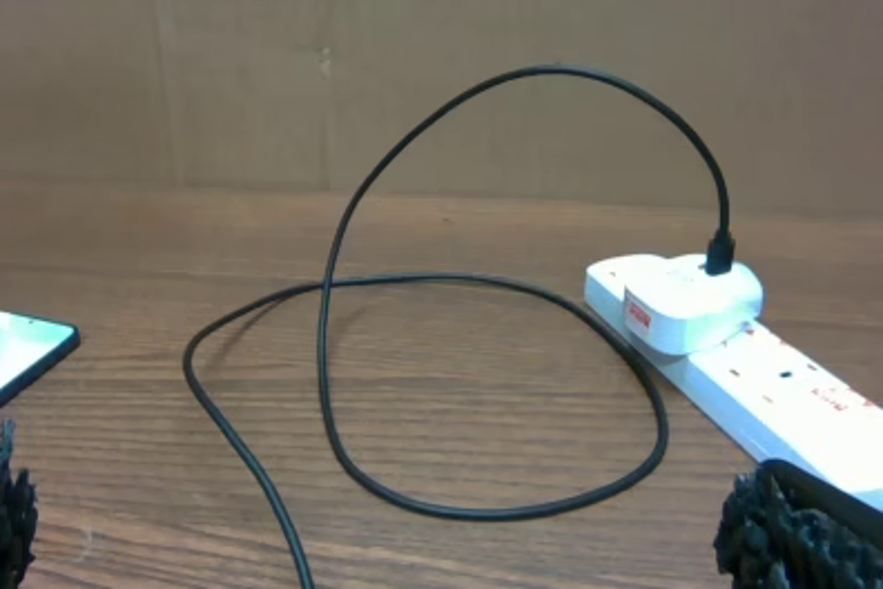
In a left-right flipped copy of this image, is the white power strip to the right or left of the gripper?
Left

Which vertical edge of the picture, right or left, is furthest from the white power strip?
Left

